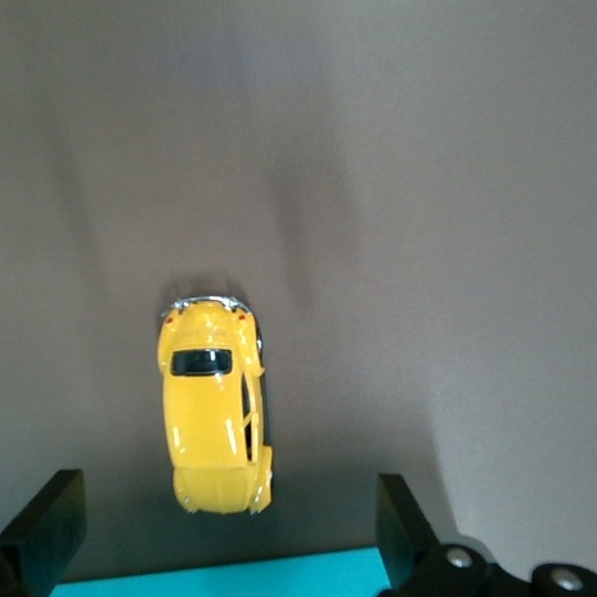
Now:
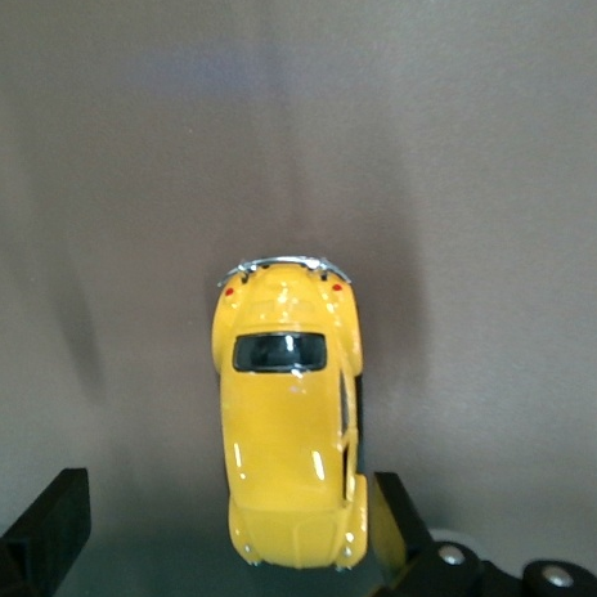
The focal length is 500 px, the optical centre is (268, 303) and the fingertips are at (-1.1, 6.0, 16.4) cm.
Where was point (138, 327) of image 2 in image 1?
[106, 339]
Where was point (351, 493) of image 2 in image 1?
[256, 457]
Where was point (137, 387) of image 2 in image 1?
[104, 384]
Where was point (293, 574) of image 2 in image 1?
[221, 518]
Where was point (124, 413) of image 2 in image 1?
[95, 404]
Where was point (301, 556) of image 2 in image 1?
[224, 504]
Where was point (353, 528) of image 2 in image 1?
[260, 483]
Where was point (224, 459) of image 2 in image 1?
[166, 440]
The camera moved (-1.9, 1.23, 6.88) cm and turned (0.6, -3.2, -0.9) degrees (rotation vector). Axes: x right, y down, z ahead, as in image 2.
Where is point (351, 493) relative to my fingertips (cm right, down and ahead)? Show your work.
Match in image 1: (256, 457)
Lens distortion: small
With the camera's turn undone = (256, 457) rotated by (-0.6, 3.2, 0.9) degrees = (281, 463)
Parallax in x = 281 - 351 = -70 px
Pixels from centre = 281 - 268 = 13 px
Depth = (focal length × move right - pixels from centre × move ahead) / parallax = (500 × (-1.9) - 13 × 6.88) / (-70) = (-950 - 89.44) / (-70) = -1039.44 / (-70) = 14.8 cm
Right of the camera = (x - centre x) × depth / focal length = (351 - 268) × 14.8 / 500 = 2.5 cm
Down from the camera = (y - centre y) × depth / focal length = (493 - 303) × 14.8 / 500 = 5.6 cm
Offset = (right, down, depth) - fingertips = (2.5, 5.6, 14.8) - (-1.1, 6.0, 16.4) = (3.6, -0.4, -1.6) cm
Between the fingers? maybe
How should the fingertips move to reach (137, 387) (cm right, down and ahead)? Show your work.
Match in image 1: (104, 384)
Lens distortion: small
With the camera's turn undone = (104, 384) rotated by (-0.6, 3.2, 0.9) degrees = (133, 386)
Parallax in x = 133 - 137 = -4 px, too small to triangulate
Depth ≈ 17.7 cm
Right of the camera = (x - centre x) × depth / focal length = (137 - 268) × 17.7 / 500 = -4.6 cm
Down from the camera = (y - centre y) × depth / focal length = (387 - 303) × 17.7 / 500 = 3.0 cm
Offset = (right, down, depth) - fingertips = (-4.6, 3.0, 17.7) - (-1.1, 6.0, 16.4) = (-3.5, -3.0, 1.3) cm
Between the fingers? no
